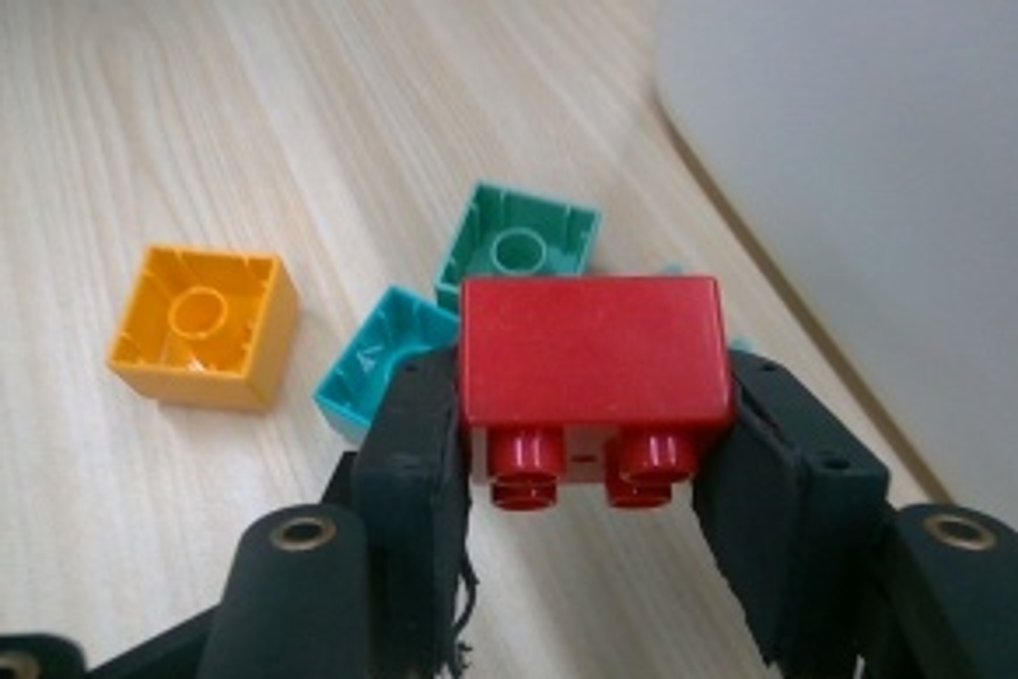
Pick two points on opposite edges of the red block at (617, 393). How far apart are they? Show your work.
True span: about 3.1 cm
Endpoints: (460, 393), (729, 393)
Apparent span = 729 - 460 = 269 px
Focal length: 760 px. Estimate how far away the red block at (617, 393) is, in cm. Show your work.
Depth = focal length * true span / apparent span = 760 * 3.1 / 269 = 8.8 cm
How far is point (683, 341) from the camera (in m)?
0.090
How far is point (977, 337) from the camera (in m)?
0.136
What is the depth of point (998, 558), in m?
0.066
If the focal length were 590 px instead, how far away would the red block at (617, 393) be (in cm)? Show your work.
Depth = focal length * true span / apparent span = 590 * 3.1 / 269 = 6.8 cm
